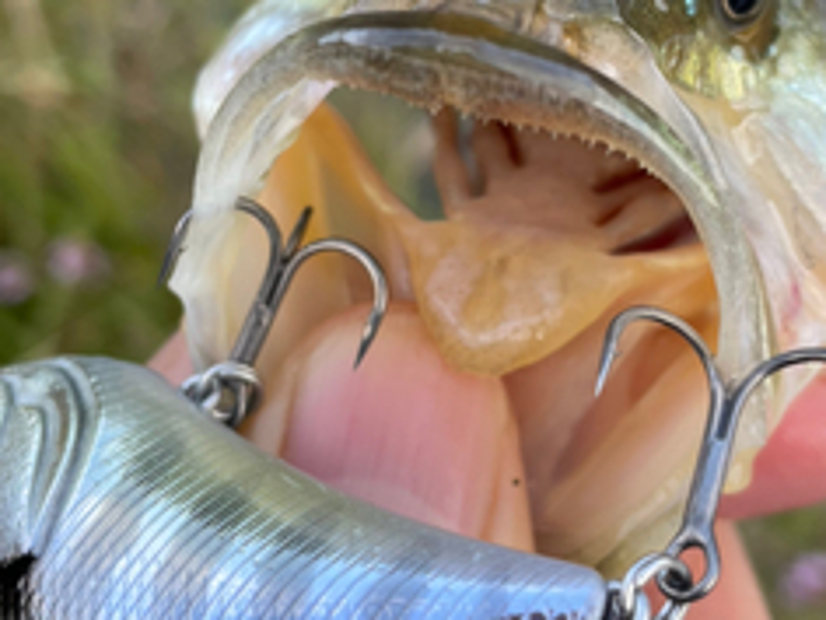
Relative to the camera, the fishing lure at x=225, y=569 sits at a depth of 111 millimeters.
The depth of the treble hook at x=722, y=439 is 120 millimeters.
